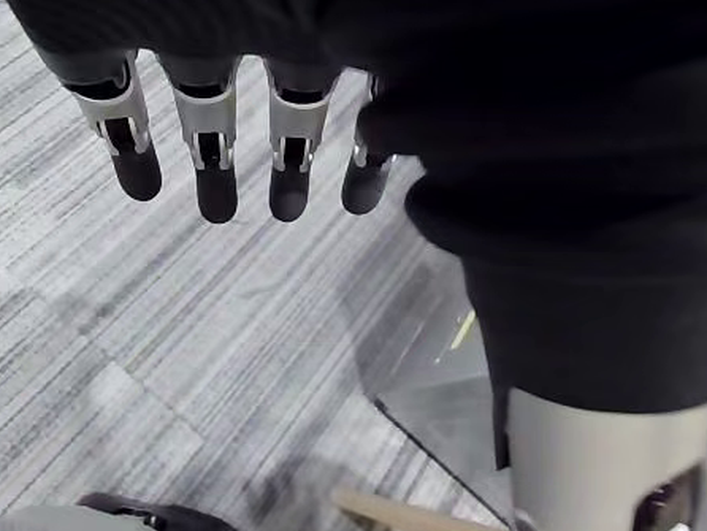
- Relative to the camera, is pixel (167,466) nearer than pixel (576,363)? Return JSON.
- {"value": false}
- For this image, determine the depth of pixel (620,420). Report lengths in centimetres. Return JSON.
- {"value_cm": 9.5}
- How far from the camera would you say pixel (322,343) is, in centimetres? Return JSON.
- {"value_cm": 63.1}
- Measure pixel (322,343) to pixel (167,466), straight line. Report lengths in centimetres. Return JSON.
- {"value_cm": 23.8}
